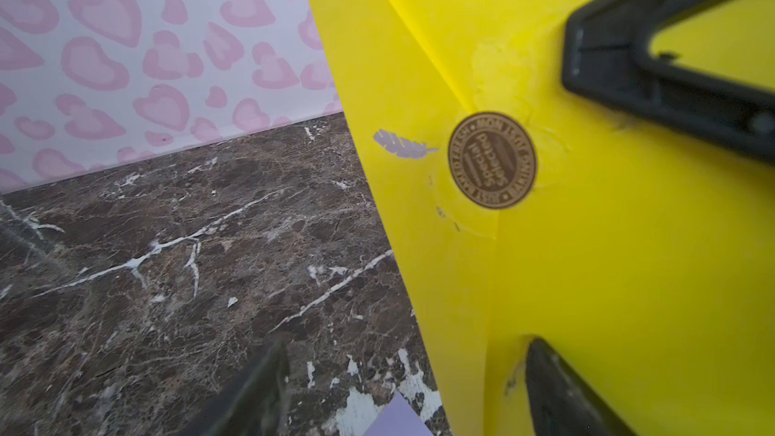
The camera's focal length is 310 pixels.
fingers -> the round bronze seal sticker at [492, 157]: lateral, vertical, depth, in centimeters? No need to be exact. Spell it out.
Right: two centimetres, up: six centimetres and forward: zero centimetres.
